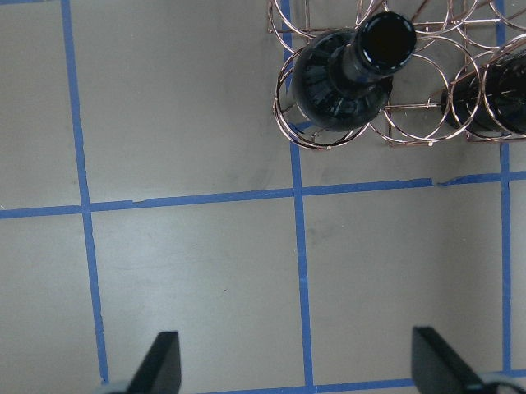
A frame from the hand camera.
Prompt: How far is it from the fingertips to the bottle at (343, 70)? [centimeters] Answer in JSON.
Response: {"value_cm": 14.5}

